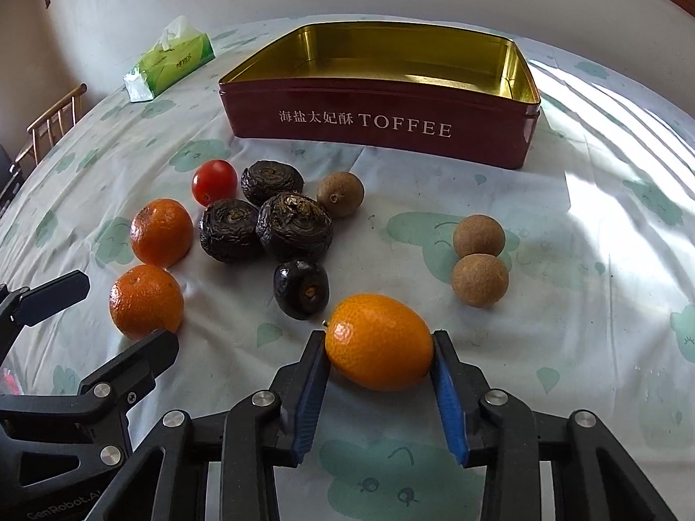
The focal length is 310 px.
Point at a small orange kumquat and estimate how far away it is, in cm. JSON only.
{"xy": [380, 340], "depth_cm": 9.8}
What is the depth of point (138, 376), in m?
0.082
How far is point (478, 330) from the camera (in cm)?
13.1
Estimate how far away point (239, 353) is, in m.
0.125
